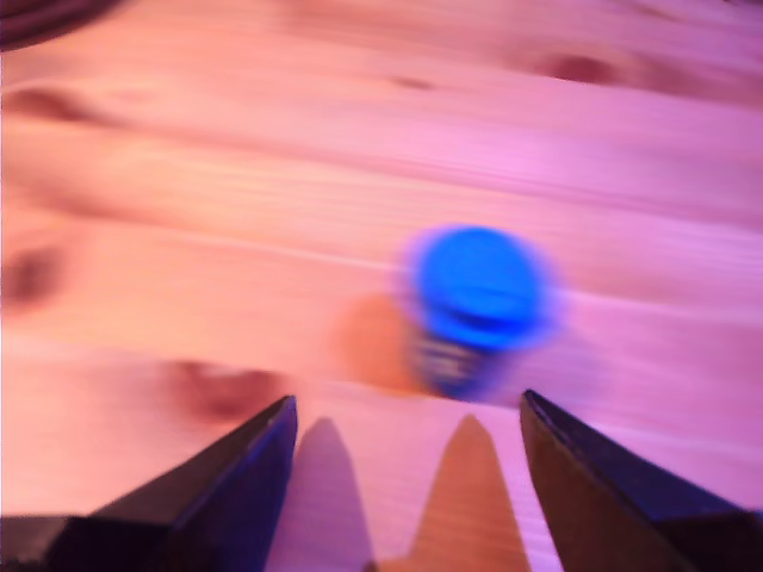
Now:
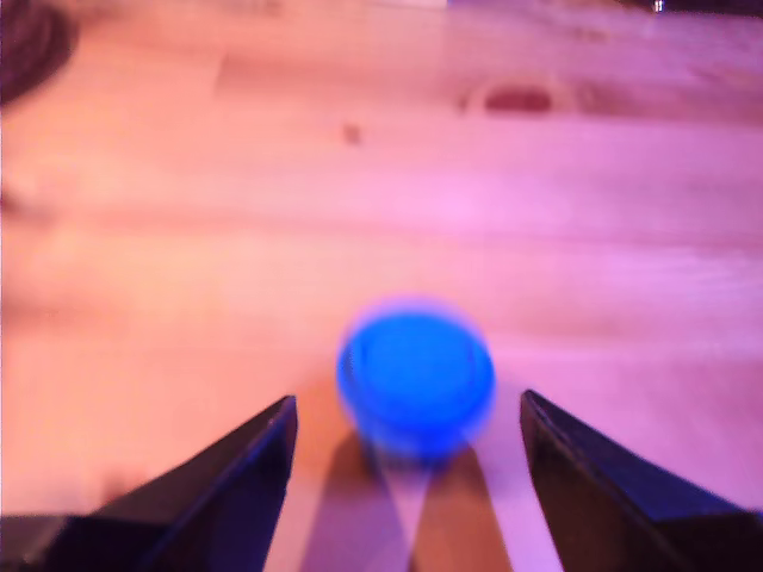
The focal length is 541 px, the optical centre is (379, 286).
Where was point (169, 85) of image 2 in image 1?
[239, 21]
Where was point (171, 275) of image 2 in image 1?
[234, 193]
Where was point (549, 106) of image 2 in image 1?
[614, 76]
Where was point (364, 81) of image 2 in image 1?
[430, 35]
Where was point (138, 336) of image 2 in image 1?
[201, 244]
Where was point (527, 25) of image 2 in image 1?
out of view
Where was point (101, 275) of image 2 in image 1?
[168, 186]
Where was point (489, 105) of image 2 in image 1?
[554, 69]
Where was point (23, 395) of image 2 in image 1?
[90, 283]
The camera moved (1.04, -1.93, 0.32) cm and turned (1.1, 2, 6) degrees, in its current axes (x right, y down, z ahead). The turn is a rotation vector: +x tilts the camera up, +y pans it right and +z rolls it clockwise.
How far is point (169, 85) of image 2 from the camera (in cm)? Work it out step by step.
Match in image 1: (239, 21)
Lens distortion: small
Corrected for the turn = (239, 21) rotated by (-1.1, -2, -6) degrees = (193, 48)
Disparity in y = 48 - 85 = -37 px
Pixels from centre = 48 - 286 = -238 px
Depth = (focal length * move down - pixels from centre * move ahead) / disparity = (541 * (-1.93) - (-238) * 0.32) / (-37) = (-1044.13 - (-76.16)) / (-37) = -967.97 / (-37) = 26.2 cm
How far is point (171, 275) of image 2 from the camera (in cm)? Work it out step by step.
Match in image 1: (234, 193)
Lens distortion: small
Corrected for the turn = (234, 193) rotated by (-1.1, -2, -6) degrees = (206, 219)
Disparity in y = 219 - 275 = -56 px
Pixels from centre = 219 - 286 = -67 px
Depth = (focal length * move down - pixels from centre * move ahead) / disparity = (541 * (-1.93) - (-67) * 0.32) / (-56) = (-1044.13 - (-21.44)) / (-56) = -1022.69 / (-56) = 18.3 cm
